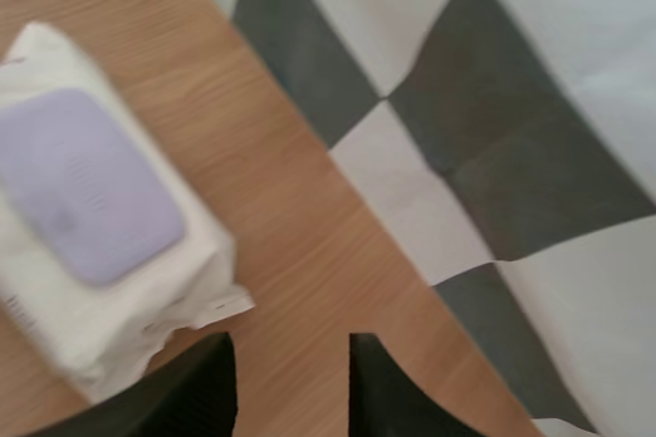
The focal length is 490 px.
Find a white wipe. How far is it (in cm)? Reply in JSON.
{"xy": [98, 337], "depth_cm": 25.4}
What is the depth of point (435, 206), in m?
0.400
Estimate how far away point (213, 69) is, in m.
0.422
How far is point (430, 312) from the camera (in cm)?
44.0
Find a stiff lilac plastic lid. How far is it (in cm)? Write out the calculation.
Pixel: (59, 156)
Edges: (23, 102), (137, 266)
Apparent span = √((137 - 23)² + (266 - 102)²) = 200 px
Physical span ≈ 11.1 cm
Depth = focal length · physical span / apparent span = 490 · 11.1 / 200 = 27.2 cm
